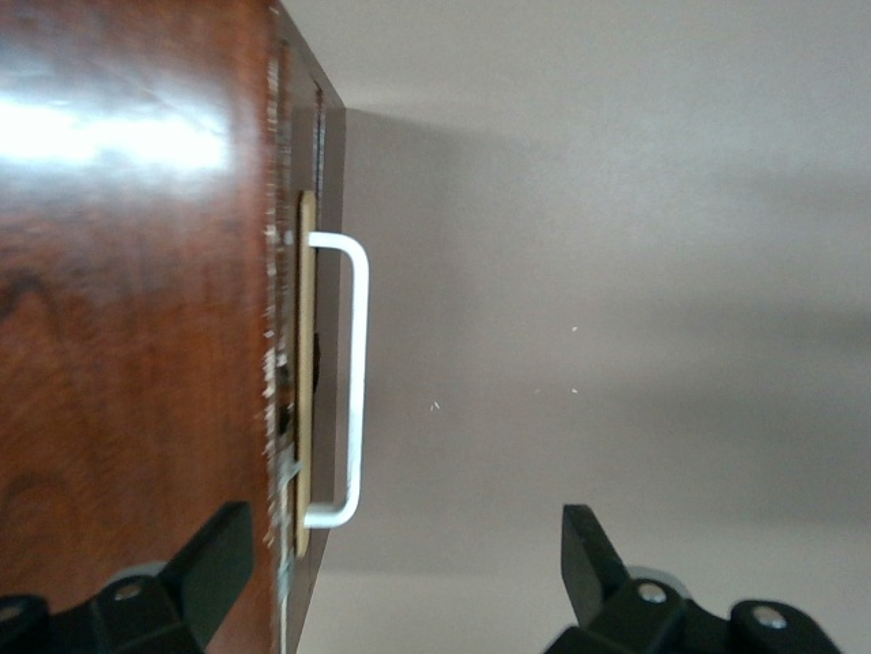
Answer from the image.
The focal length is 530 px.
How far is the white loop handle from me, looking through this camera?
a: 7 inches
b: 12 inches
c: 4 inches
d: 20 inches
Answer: b
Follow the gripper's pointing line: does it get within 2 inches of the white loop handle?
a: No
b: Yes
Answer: a
